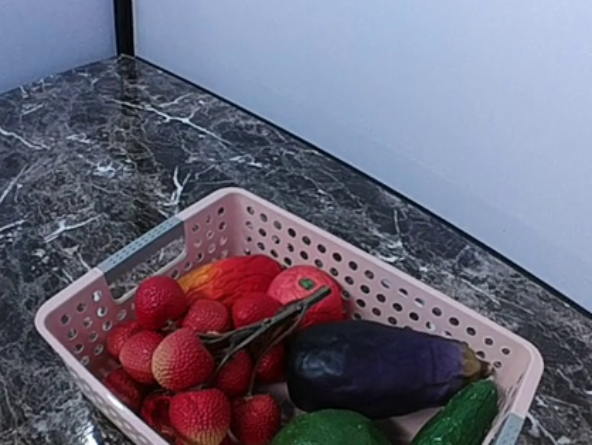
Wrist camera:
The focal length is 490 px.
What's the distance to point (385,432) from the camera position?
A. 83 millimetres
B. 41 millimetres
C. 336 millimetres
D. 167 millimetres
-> C
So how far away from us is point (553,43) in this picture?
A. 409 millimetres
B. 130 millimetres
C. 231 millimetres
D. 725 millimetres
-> A
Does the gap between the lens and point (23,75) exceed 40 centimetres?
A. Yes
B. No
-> A
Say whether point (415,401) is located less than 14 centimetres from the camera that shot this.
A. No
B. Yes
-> A
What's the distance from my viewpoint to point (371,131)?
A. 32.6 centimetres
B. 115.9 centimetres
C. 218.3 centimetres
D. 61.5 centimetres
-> D
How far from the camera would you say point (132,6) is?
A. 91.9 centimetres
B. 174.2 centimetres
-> A
